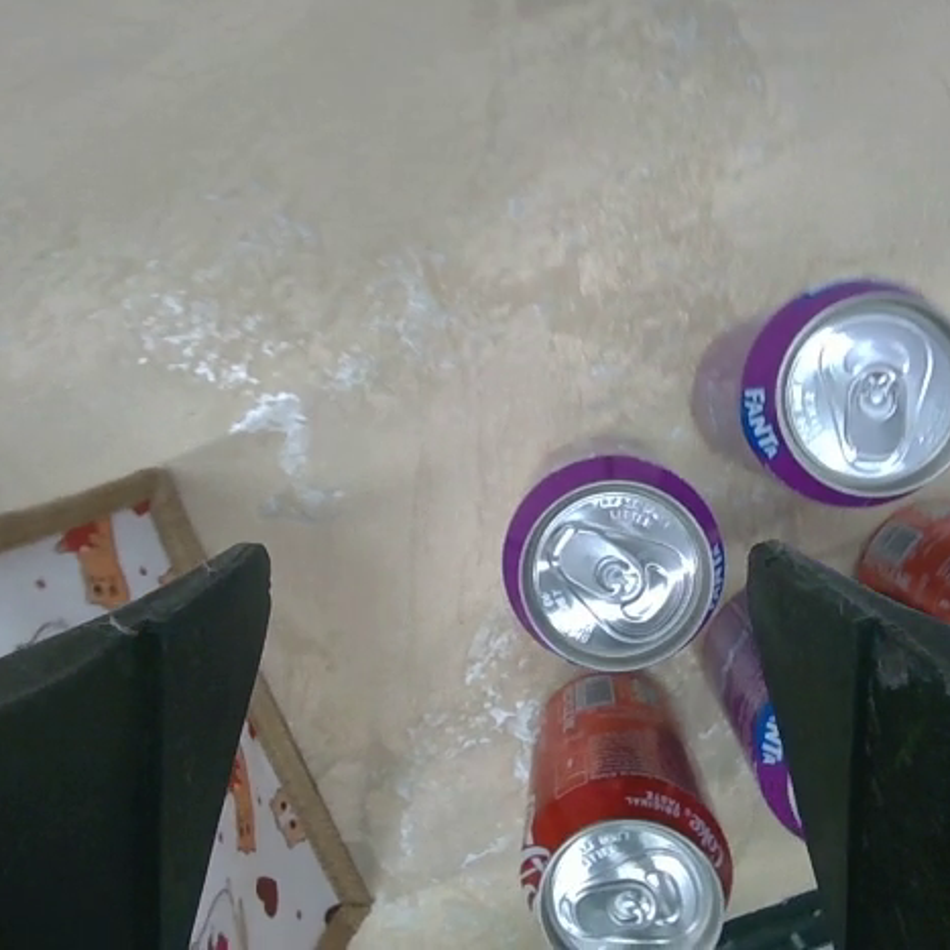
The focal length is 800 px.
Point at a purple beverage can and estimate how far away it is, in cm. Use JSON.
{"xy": [847, 391], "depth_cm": 21.5}
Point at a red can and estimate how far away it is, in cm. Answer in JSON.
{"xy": [625, 867], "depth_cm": 22.8}
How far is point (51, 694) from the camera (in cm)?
8.0
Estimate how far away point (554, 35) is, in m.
0.318
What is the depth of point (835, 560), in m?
0.330
